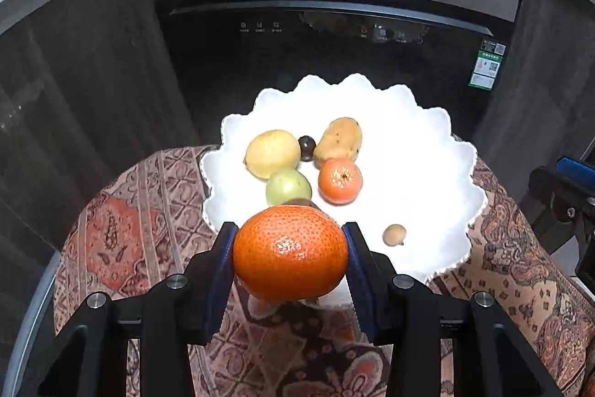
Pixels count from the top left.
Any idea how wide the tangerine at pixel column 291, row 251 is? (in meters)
I'd say 0.041 m.
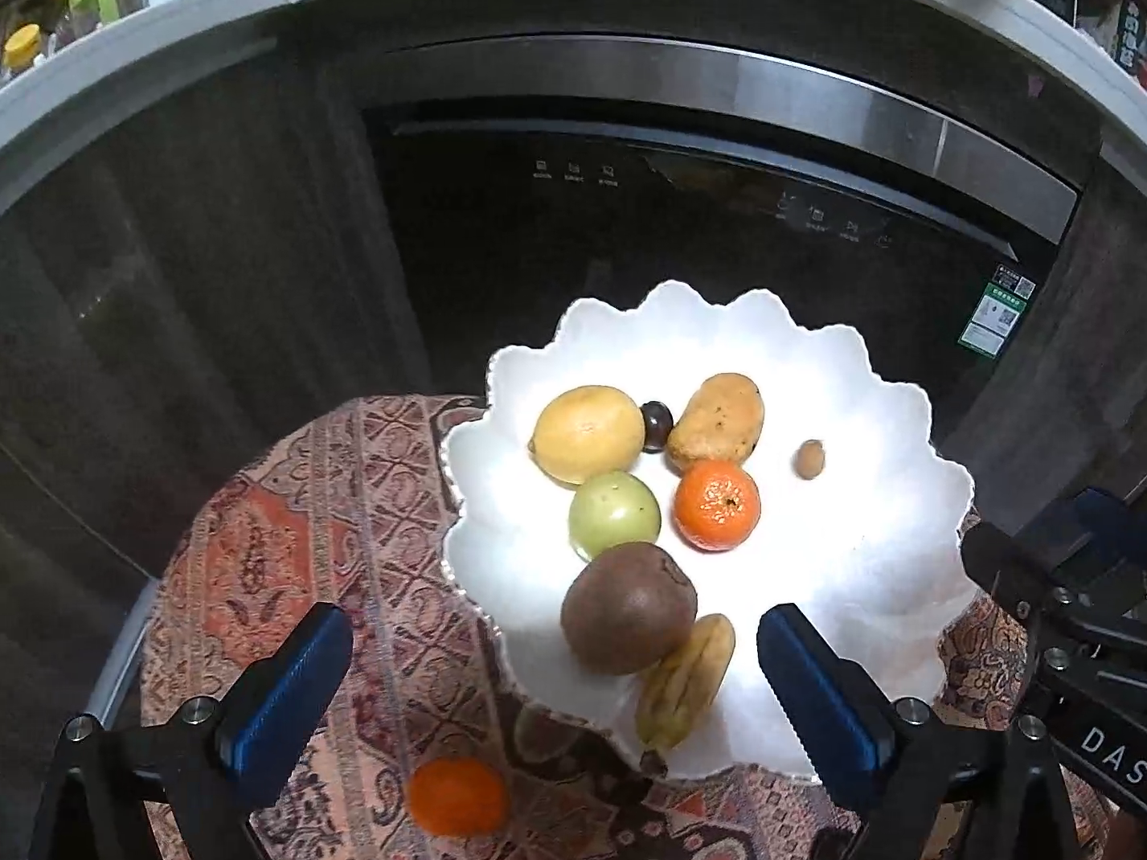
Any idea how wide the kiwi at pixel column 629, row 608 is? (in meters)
I'd say 0.058 m.
